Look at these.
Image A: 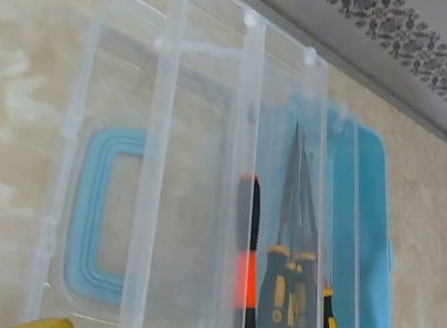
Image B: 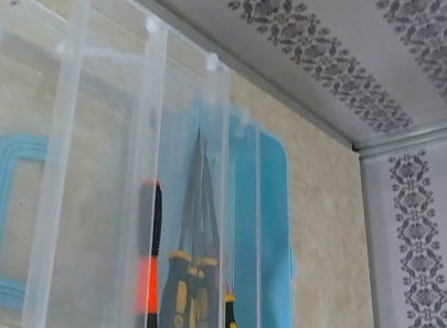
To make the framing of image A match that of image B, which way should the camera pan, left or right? Right
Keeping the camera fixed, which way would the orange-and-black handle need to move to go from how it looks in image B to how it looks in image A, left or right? Right
